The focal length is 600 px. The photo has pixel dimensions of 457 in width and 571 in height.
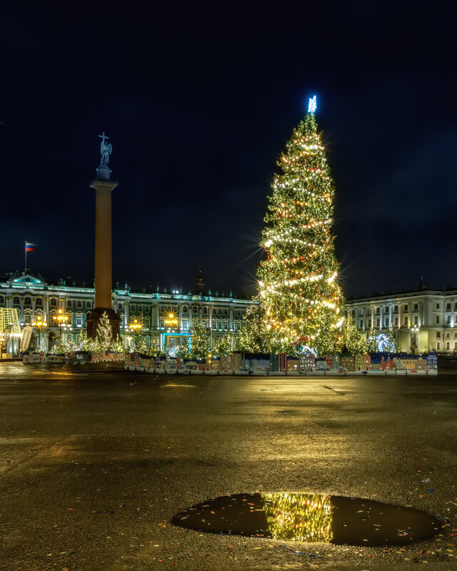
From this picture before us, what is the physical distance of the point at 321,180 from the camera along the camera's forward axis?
37.1 meters

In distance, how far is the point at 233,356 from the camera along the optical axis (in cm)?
3644

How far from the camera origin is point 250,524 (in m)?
5.91

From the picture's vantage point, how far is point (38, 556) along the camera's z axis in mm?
5109

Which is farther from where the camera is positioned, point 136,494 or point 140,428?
point 140,428

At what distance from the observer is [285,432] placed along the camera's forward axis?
38.5 ft

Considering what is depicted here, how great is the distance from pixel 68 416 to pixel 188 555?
32.1 ft

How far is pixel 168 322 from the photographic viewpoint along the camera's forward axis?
2879 inches

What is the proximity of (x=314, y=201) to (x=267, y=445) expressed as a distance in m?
27.8

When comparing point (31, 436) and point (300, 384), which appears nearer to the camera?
point (31, 436)

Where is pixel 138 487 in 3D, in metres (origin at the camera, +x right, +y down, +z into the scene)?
(-1.11, 2.48, 7.37)

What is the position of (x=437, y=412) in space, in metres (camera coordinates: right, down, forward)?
(5.28, 3.20, 15.21)

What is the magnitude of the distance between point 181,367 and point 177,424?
80.6 ft

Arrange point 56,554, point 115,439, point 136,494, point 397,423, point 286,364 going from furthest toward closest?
point 286,364, point 397,423, point 115,439, point 136,494, point 56,554

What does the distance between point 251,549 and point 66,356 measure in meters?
56.3

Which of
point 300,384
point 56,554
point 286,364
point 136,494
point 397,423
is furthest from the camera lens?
point 286,364

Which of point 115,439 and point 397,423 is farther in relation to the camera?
point 397,423

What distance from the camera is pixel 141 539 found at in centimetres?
549

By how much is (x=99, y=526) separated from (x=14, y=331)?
59528mm

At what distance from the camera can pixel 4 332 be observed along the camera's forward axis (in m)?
64.4

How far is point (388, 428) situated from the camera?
12.3 metres

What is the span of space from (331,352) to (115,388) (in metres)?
18.0

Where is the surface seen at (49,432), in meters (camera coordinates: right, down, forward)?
(-3.51, 2.88, 11.80)
